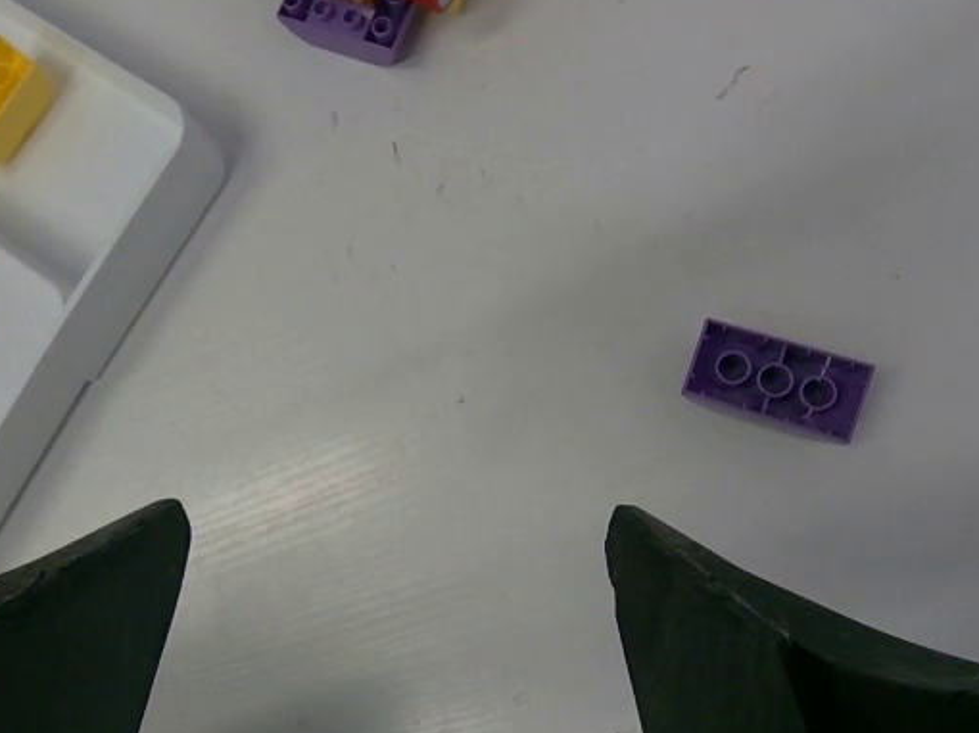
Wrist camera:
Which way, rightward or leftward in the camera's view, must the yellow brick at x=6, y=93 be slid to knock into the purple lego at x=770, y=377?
rightward

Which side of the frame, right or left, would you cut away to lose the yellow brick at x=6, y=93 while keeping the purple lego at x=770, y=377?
left

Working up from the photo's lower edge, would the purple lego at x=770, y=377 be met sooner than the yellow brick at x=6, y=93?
yes

